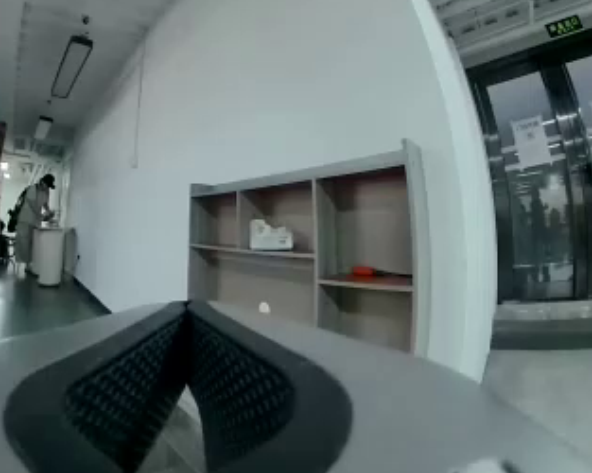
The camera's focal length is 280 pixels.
(1) I'd like the distance from the camera to the point at 106,29.
Solution: 64.8 inches
(2) What's the camera depth reading for the point at 235,78?
Solution: 46.0 inches
(3) distance from camera to the point at 235,129?
Solution: 46.3 inches
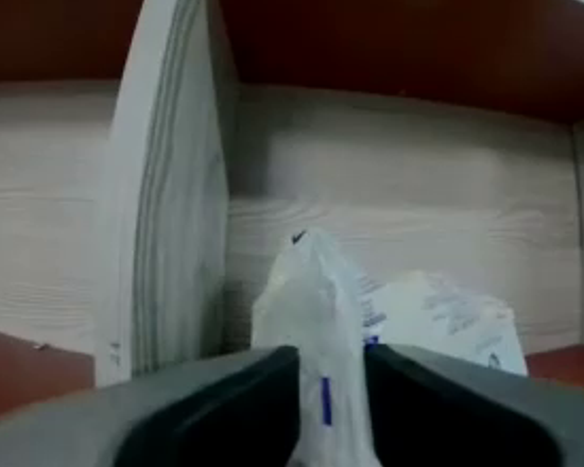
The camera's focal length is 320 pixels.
(4) I'd like the distance from the camera to the point at 381,355.
Solution: 3.7 inches
(5) What's the camera depth reading for the point at 442,3?
Solution: 4.5 inches
(6) distance from camera to the point at 349,73?
Solution: 7.6 inches
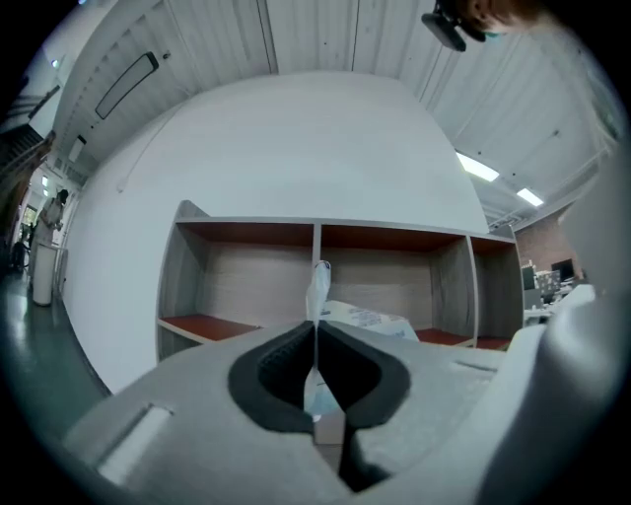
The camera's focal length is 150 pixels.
(7) I'd like the distance from the camera to the point at 375,263.
Solution: 13.7 inches
(8) What's the camera depth reading for the point at 297,277?
Solution: 13.4 inches
(9) distance from camera to the point at 200,197?
Solution: 16.4 inches
